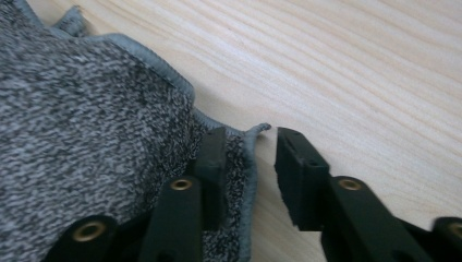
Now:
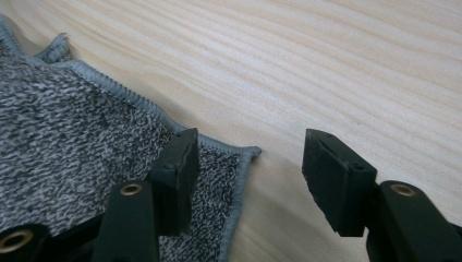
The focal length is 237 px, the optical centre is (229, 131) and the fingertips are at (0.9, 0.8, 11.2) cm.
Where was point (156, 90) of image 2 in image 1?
[179, 67]
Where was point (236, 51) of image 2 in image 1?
[260, 33]
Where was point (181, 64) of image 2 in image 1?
[204, 43]
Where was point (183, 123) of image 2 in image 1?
[208, 108]
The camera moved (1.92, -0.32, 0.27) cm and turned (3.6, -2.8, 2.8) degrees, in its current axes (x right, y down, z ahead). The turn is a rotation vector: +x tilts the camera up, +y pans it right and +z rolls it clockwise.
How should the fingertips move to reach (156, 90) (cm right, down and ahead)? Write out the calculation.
Match in image 1: (179, 67)
Lens distortion: small
Without the rotation = (179, 67) rotated by (-3.6, 2.8, -2.8) degrees = (189, 85)
Shift in x = 189 - 156 = 33 px
Pixels from centre = 189 - 229 = -40 px
Depth = (focal length × move right - pixels from centre × move ahead) / shift = (237 × 1.92 - (-40) × 0.27) / 33 = (455.04 - (-10.8)) / 33 = 465.84 / 33 = 14.1 cm
Right of the camera = (x - centre x) × depth / focal length = (156 - 229) × 14.1 / 237 = -4.3 cm
Down from the camera = (y - centre y) × depth / focal length = (90 - 131) × 14.1 / 237 = -2.4 cm
From the fingertips = (right, down, depth) - fingertips = (-4.3, -2.4, 14.1) - (0.9, 0.8, 11.2) = (-5.2, -3.2, 2.9) cm
If I closed now, would that point be between the fingertips? no
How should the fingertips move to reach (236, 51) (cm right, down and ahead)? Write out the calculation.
Match in image 1: (260, 33)
Lens distortion: small
Without the rotation = (260, 33) rotated by (-3.6, 2.8, -2.8) degrees = (267, 48)
Shift in x = 267 - 236 = 31 px
Pixels from centre = 267 - 229 = 38 px
Depth = (focal length × move right - pixels from centre × move ahead) / shift = (237 × 1.92 - 38 × 0.27) / 31 = (455.04 - 10.26) / 31 = 444.78 / 31 = 14.3 cm
Right of the camera = (x - centre x) × depth / focal length = (236 - 229) × 14.3 / 237 = 0.4 cm
Down from the camera = (y - centre y) × depth / focal length = (51 - 131) × 14.3 / 237 = -4.8 cm
From the fingertips = (right, down, depth) - fingertips = (0.4, -4.8, 14.3) - (0.9, 0.8, 11.2) = (-0.5, -5.6, 3.1) cm
If I closed now, would that point be between the fingertips? no
